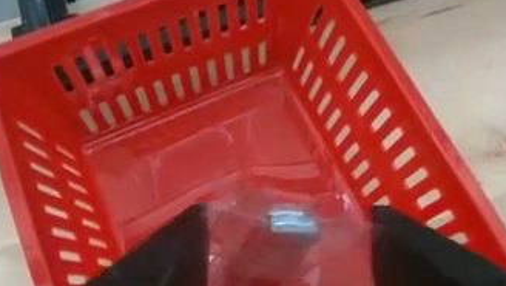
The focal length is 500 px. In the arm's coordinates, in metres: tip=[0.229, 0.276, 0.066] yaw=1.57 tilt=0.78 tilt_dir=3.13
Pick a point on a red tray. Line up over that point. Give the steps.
Red tray: pixel (216, 88)
Where the gripper would land: (280, 275)
Gap right in the image ≈ -0.024 m
Gap up in the image ≈ 0.071 m
Image right, in the arm's axes = (cos(yaw), sin(yaw)) = (cos(1.57), sin(1.57)) = (0.001, 1.000)
Image up, in the arm's axes = (-sin(yaw), cos(yaw)) = (-1.000, 0.001)
Move = gap right × image right + gap up × image up = -0.024 × (0.001, 1.000) + 0.071 × (-1.000, 0.001) = (-0.071, -0.024) m
New position = tip + move = (0.229, 0.276) + (-0.071, -0.024) = (0.158, 0.252) m
Distance to move = √((-0.071)² + (-0.024)²) = 0.075 m
Lined up already (within 0.02 m)? 0.075 ≥ 0.02, so no
